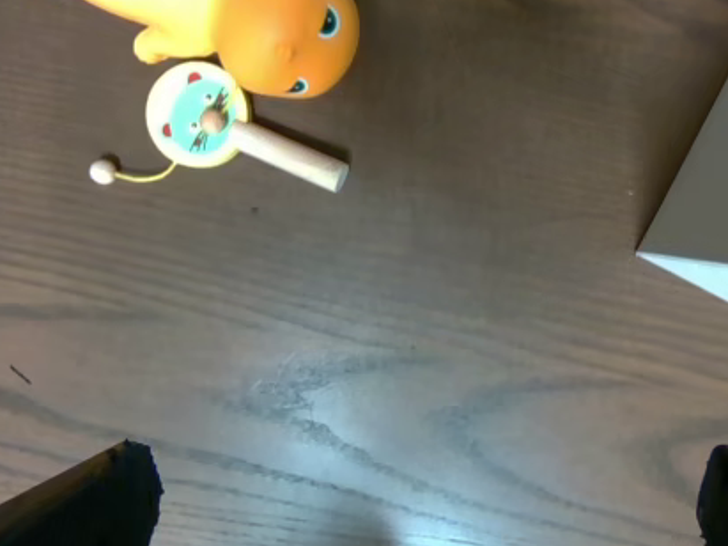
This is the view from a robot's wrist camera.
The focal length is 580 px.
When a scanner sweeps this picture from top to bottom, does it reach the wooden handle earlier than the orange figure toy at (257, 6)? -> No
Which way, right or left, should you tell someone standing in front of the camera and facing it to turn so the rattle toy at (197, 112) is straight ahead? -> Right
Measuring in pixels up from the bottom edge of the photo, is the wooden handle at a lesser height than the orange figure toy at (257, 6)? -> Yes
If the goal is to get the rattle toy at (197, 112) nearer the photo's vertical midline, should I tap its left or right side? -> Left
